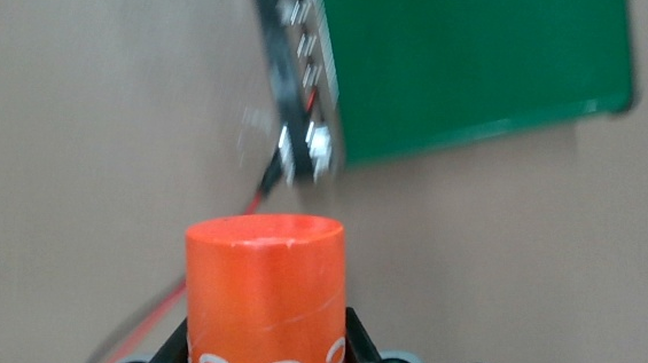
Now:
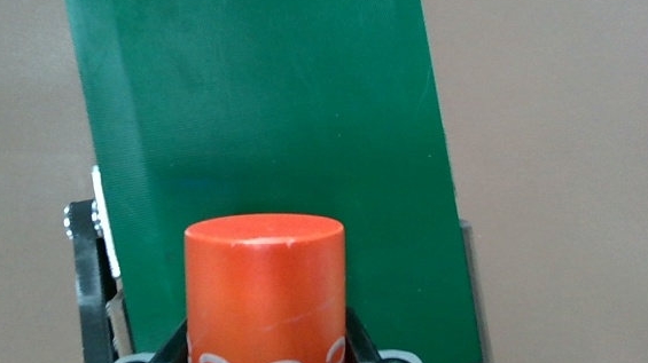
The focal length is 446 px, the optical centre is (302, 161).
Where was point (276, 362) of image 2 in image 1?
moved
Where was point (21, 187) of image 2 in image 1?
out of view
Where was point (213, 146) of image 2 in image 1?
out of view
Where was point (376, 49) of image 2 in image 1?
out of view
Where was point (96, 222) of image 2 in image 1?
out of view
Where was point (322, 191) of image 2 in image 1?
out of view
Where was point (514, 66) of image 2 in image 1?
out of view
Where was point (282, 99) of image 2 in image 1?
out of view
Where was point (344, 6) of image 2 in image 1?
out of view
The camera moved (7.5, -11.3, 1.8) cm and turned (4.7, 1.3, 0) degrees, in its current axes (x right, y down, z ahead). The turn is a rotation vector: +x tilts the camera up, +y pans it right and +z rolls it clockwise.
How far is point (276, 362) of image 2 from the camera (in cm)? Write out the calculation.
Same point in image 1: it moved, so can't triangulate
Estimated depth: about 10.4 cm
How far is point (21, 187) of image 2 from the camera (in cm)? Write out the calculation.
Same point in image 1: out of view, so can't triangulate
Estimated depth: about 23.9 cm
